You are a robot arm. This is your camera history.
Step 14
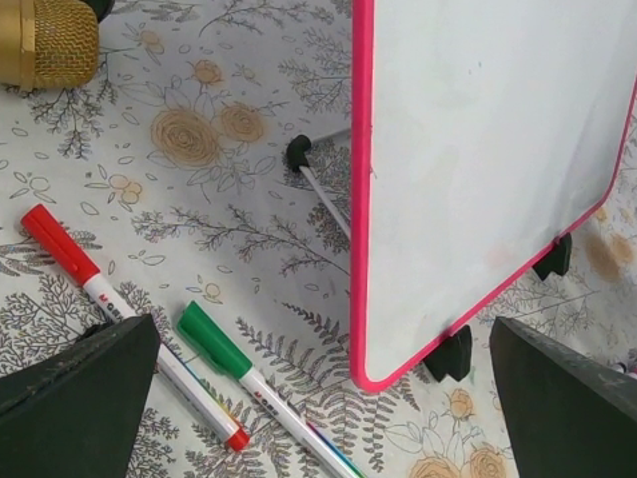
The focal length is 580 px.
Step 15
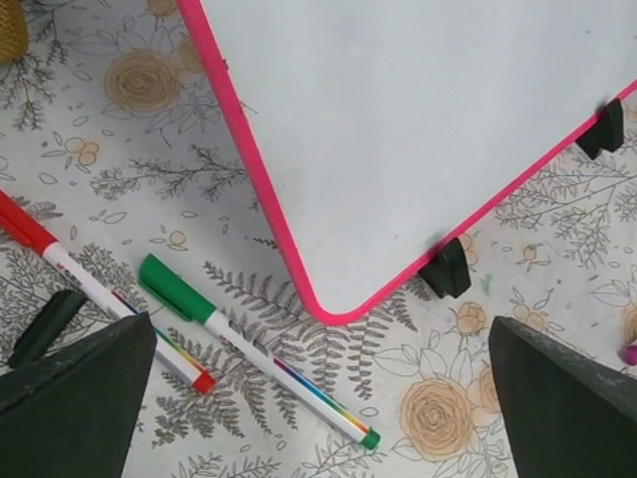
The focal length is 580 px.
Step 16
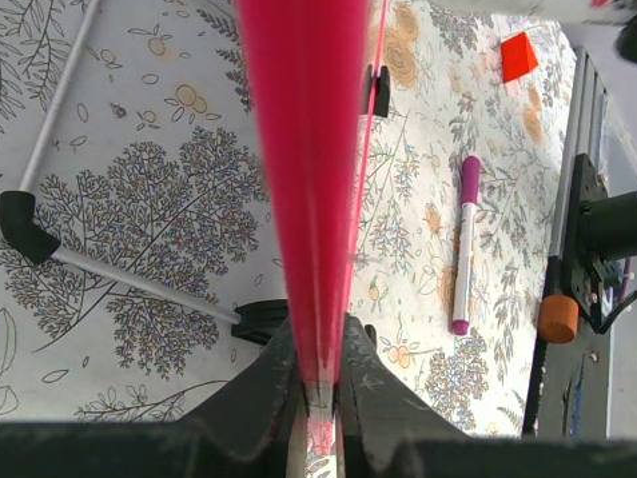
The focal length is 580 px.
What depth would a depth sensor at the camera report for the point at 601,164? around 696 mm
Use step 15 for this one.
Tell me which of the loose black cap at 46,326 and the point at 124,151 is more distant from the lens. the point at 124,151
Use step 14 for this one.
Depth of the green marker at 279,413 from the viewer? around 266 mm
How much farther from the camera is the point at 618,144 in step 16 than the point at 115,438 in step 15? 657 mm
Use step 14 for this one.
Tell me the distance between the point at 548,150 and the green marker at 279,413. around 227 mm
